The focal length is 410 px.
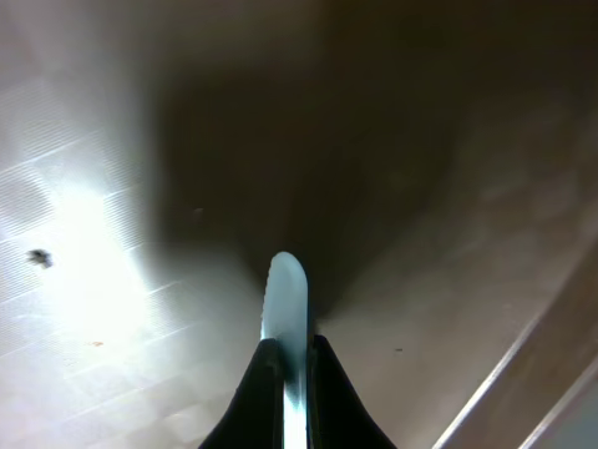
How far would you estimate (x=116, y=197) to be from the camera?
85 mm

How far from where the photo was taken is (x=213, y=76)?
0.079 m

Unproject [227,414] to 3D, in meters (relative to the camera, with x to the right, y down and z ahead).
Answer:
(-0.012, 0.031, 0.066)

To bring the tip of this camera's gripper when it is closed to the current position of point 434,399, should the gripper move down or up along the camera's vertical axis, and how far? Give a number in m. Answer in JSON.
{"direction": "down", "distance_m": 0.021}

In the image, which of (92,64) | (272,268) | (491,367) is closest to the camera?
(92,64)

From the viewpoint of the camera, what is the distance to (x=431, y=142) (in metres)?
0.092

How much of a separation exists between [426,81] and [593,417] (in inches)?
5.02

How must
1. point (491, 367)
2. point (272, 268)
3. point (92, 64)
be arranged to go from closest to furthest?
point (92, 64), point (272, 268), point (491, 367)

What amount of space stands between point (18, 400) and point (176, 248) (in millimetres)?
60

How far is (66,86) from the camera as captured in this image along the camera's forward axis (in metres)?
0.075

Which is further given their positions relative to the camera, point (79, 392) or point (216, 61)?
point (79, 392)

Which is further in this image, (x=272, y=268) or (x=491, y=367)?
(x=491, y=367)

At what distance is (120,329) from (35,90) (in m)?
0.056

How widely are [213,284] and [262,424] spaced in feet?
0.135

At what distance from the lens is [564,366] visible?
0.429 ft

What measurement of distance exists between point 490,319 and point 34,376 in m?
0.123

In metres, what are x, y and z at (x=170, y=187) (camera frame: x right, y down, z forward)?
(-0.028, -0.008, 0.086)

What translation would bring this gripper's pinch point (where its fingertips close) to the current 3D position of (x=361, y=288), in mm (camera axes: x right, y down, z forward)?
(17, -18, 10)

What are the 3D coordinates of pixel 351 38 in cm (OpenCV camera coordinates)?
(1.1, -3.7, 8.0)

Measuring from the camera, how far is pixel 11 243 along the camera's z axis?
0.086 metres

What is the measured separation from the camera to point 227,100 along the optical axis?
8.1 cm

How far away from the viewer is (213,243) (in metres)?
0.093

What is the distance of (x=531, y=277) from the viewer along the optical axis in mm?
113

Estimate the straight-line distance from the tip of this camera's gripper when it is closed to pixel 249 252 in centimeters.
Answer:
3.0

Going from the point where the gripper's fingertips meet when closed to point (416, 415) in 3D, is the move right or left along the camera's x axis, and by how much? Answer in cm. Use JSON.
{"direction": "right", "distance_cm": 3.8}

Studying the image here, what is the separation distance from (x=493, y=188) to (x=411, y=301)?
36mm

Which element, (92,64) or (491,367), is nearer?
(92,64)
